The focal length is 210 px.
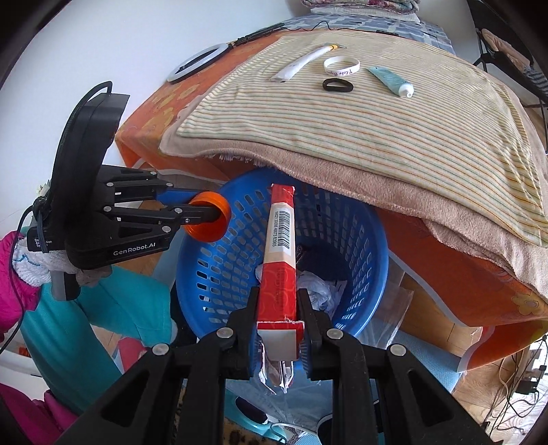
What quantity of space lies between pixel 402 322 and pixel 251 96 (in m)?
0.51

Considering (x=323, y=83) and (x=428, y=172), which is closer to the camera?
(x=428, y=172)

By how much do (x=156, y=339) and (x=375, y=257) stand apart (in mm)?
429

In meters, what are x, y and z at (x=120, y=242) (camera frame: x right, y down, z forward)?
(-0.102, 0.003, 0.111)

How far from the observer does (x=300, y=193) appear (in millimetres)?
309

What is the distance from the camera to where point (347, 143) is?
7.12 inches

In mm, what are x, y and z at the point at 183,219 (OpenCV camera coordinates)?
(-78, -15, 167)

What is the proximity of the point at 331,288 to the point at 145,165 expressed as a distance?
2.679ft

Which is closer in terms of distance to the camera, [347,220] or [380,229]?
[380,229]

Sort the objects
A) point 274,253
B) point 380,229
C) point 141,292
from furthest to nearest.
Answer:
point 141,292 > point 380,229 > point 274,253

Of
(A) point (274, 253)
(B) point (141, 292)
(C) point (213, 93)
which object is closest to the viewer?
(A) point (274, 253)

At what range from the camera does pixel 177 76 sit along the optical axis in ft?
1.60

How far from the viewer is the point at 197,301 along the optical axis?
250 millimetres

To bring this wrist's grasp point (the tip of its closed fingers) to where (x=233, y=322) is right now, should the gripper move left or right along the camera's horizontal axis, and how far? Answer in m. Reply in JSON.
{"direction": "left", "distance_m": 0.020}

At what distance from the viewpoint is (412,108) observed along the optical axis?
0.572ft

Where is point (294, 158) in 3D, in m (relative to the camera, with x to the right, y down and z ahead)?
(0.018, -0.078, 0.196)

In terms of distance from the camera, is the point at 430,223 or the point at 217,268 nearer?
the point at 430,223

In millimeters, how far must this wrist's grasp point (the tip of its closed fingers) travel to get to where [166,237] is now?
91

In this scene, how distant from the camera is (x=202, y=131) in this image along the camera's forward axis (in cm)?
25.3

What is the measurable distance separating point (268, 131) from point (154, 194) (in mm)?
140

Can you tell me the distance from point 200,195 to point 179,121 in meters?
0.23

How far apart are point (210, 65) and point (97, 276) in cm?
66.0

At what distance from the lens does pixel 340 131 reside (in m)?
0.19

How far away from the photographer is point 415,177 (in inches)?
5.70

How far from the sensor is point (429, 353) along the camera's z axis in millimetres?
308

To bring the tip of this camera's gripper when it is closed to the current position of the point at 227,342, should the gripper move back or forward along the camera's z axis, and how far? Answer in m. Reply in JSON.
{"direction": "back", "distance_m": 0.056}

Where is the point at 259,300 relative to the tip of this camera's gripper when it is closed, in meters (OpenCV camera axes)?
(-0.009, -0.006, -0.030)
